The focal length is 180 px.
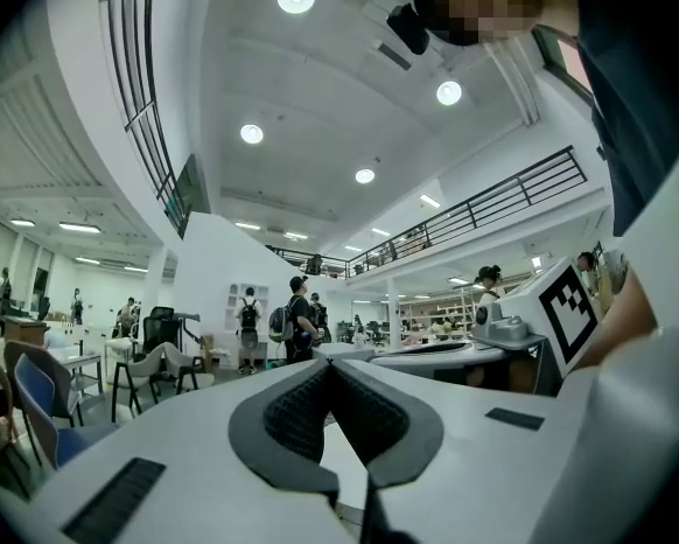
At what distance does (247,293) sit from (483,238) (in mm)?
5633

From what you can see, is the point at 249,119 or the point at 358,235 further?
the point at 358,235

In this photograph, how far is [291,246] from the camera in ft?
37.23

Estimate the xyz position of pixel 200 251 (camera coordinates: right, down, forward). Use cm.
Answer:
(-372.6, -55.9, 393.9)

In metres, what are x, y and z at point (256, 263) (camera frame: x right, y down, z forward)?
(-2.358, -0.252, 4.683)

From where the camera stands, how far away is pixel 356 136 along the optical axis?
4.88 m

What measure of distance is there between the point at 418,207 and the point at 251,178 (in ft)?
24.59

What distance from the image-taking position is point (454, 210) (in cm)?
482.7

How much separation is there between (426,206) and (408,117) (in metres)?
4.29

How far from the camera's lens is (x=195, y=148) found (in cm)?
348.0

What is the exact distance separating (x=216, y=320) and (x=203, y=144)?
491.8 centimetres

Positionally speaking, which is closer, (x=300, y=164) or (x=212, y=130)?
(x=212, y=130)

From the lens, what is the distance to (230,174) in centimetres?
579.7

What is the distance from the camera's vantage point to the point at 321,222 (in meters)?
9.67

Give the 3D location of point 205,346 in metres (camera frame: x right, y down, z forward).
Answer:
(-2.549, 1.433, 2.720)

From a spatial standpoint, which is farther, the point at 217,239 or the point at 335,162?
the point at 335,162

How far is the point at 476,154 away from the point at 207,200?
31.183ft

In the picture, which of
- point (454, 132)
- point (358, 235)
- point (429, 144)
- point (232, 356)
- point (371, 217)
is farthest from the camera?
point (358, 235)

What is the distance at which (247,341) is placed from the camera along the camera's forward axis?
10.656 feet

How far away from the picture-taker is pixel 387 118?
13.985 ft

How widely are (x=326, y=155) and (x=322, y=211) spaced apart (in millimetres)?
3381

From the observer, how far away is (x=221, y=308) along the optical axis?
12.581 feet

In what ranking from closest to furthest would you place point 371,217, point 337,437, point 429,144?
point 337,437 → point 429,144 → point 371,217
